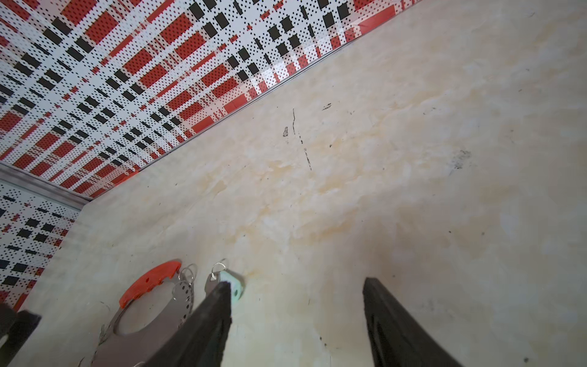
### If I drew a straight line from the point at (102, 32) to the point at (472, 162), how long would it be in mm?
approximately 625 millimeters

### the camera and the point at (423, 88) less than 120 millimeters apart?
no

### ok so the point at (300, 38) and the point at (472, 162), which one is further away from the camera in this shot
the point at (300, 38)

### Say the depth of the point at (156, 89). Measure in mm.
approximately 488 millimeters

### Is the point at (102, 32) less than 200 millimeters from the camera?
no

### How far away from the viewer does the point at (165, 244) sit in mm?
approximately 338 millimeters

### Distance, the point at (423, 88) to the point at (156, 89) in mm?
approximately 551 millimeters

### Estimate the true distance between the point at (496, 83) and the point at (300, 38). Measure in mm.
approximately 358 millimeters

